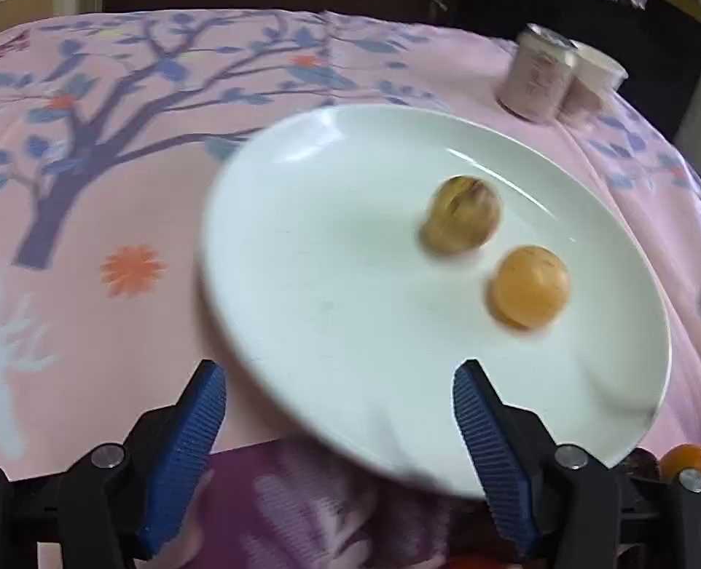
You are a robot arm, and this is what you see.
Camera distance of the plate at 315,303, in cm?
20.8 cm
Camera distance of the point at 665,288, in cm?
28.2 cm
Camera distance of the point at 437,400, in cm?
18.8 cm
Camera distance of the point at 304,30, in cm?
43.9 cm
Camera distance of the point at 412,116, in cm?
29.6 cm
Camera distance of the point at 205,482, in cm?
15.5 cm
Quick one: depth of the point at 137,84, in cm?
31.7 cm
